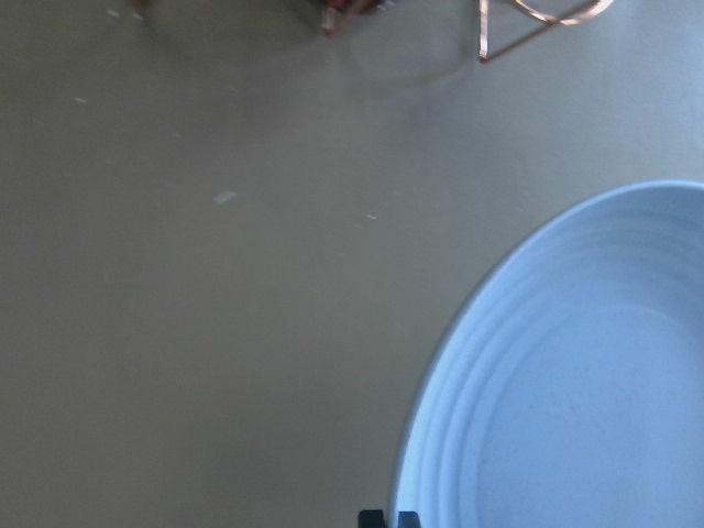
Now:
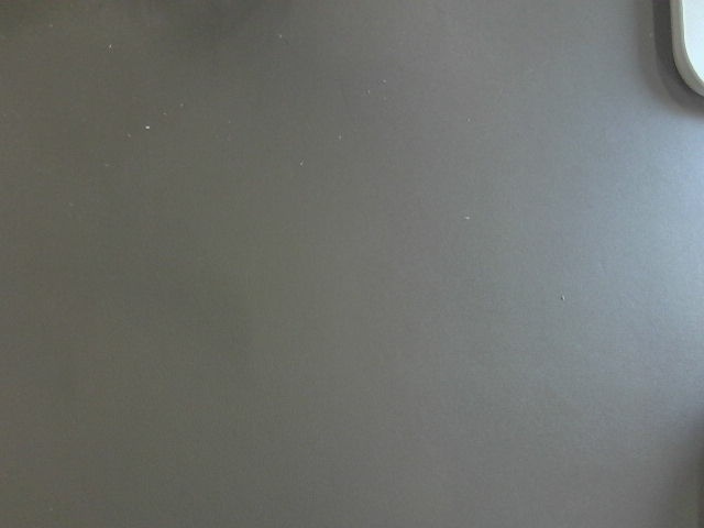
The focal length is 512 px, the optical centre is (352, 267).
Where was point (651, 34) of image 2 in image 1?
out of view
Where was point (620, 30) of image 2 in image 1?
out of view
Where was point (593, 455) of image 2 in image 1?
out of view
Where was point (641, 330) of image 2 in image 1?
out of view
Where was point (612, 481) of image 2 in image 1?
out of view
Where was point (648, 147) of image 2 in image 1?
out of view
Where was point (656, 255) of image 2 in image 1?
out of view
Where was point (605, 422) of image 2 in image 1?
out of view
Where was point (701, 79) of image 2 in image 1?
out of view
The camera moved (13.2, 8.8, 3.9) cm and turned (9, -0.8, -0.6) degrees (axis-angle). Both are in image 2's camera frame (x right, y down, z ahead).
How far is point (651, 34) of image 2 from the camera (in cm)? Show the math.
In image 1: out of view, so can't triangulate
Depth ≈ 34.3 cm
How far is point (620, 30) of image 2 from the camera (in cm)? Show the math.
In image 1: out of view, so can't triangulate
Depth ≈ 33.4 cm
